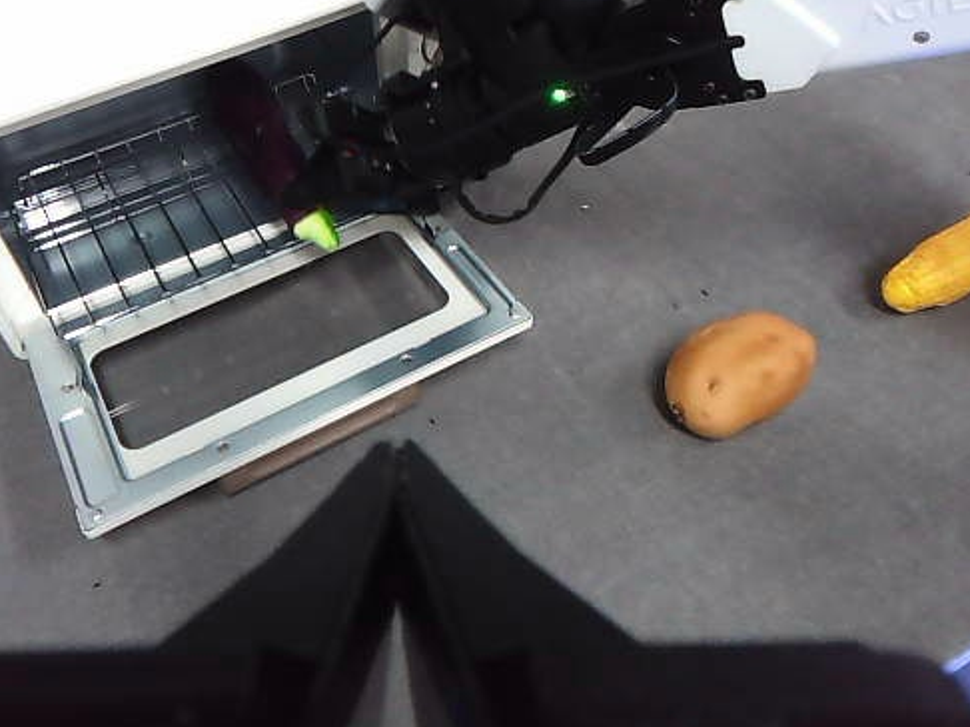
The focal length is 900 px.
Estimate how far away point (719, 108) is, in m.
0.758
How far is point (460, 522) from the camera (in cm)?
10.2
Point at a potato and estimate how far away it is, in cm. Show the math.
Position in the image: (745, 366)
Edge pixels: (669, 404), (812, 336)
Apparent span = sqrt((812 - 669)^2 + (404 - 336)^2) = 158 px
True span: about 9.2 cm
Depth = focal length * true span / apparent span = 900 * 9.2 / 158 = 52.4 cm
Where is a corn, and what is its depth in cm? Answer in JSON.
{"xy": [967, 256], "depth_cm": 58.3}
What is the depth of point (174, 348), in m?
0.631
